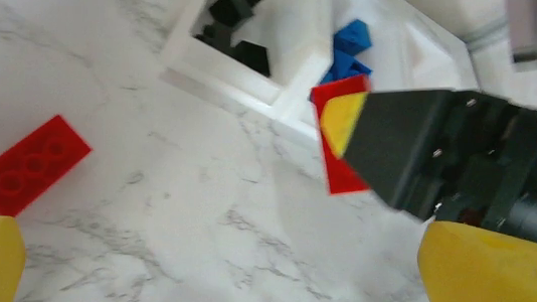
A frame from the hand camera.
<question>can u tell if the containers at x=208, y=73 is left or right of gripper
[1] right [2] left</question>
<answer>2</answer>
<question>gripper to the loose red brick at x=30, y=164: go left or go right?
[1] left [2] right</question>
<answer>1</answer>
<question>how far do I still have to push forward to be even with the blue legos at x=349, y=44
[1] 66 centimetres [2] 37 centimetres [3] 117 centimetres [4] 210 centimetres</question>
<answer>2</answer>
<question>In this image, is the black legos at x=233, y=2 less than 20 centimetres from the tips of the fingers?
[1] No [2] Yes</question>
<answer>1</answer>
<question>Along the line the hand is pointing, how far ahead of the fingertips does the containers at x=208, y=73 lie?
[1] 22 centimetres [2] 35 centimetres</question>
<answer>1</answer>
